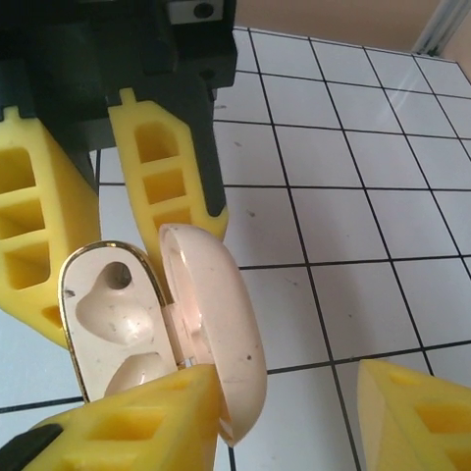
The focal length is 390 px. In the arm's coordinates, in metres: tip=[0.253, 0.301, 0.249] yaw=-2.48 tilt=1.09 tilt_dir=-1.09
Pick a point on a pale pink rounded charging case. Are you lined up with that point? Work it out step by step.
Pale pink rounded charging case: pixel (130, 339)
Where the gripper would land if lowered vertically: (185, 463)
Gap right in the picture ≈ -0.038 m
Gap up in the picture ≈ 0.008 m
Picture right, in the arm's axes = (cos(yaw), sin(yaw)) = (cos(-2.48), sin(-2.48)) = (-0.789, -0.614)
Picture up, in the arm's axes = (-sin(yaw), cos(yaw)) = (0.614, -0.789)
Move = gap right × picture right + gap up × picture up = -0.038 × (-0.789, -0.614) + 0.008 × (0.614, -0.789) = (0.035, 0.017) m
New position = tip + move = (0.253, 0.301) + (0.035, 0.017) = (0.288, 0.318) m
Distance to move = √(0.035² + 0.017²) = 0.039 m
Lined up (within 0.02 m)? 0.039 ≥ 0.02, so no
